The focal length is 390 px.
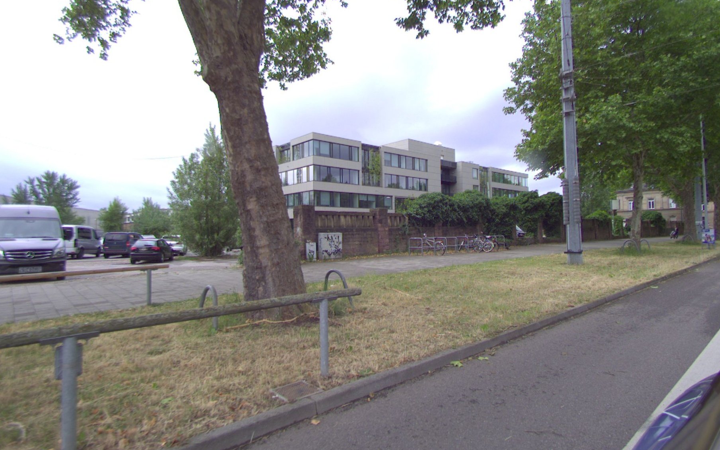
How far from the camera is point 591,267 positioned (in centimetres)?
1317

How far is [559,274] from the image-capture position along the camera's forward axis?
36.5ft

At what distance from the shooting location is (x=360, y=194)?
217 ft

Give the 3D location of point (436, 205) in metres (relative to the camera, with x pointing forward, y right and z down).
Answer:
(23.24, 4.51, -1.09)

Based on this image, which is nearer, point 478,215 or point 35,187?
point 478,215

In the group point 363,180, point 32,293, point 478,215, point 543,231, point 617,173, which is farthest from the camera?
point 363,180

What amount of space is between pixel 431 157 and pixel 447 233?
56.7 meters

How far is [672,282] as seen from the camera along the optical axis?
10.3 metres

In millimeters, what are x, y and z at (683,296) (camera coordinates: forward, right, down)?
(8359, 6803, 1446)

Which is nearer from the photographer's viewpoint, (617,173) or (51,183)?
(617,173)

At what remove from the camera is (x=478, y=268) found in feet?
44.8

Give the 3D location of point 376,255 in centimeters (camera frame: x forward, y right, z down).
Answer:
(1983, 82, 148)

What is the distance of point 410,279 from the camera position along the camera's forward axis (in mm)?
10713

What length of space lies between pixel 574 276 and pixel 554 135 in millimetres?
9599

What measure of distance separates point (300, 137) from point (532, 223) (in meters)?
39.5

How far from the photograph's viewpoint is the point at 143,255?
22739mm

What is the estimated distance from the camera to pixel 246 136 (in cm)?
568

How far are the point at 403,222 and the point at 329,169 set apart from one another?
135ft

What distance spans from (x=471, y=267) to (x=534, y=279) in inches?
136

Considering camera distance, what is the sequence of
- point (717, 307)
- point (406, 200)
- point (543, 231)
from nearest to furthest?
point (717, 307)
point (543, 231)
point (406, 200)

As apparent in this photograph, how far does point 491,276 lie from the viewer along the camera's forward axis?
35.4 ft

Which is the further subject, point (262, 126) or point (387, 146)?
point (387, 146)

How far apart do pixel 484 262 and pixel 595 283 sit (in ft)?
19.1
